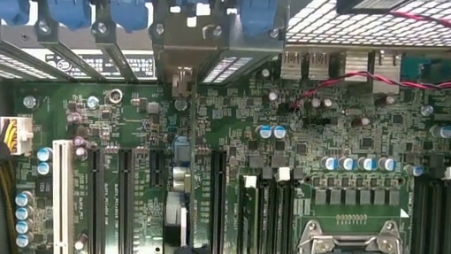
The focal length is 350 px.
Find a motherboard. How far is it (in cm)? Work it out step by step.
Location: (287, 180)
Opposite edges: (17, 175), (413, 195)
Apparent size = sqrt((413 - 17)^2 + (195 - 175)^2) = 397 px
True size: about 27.4 cm
Distance = focal length * true size / apparent size = 350 * 27.4 / 397 = 24.2 cm
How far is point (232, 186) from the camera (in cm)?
23.7
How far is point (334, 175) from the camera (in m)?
0.240
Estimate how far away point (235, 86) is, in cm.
23.4
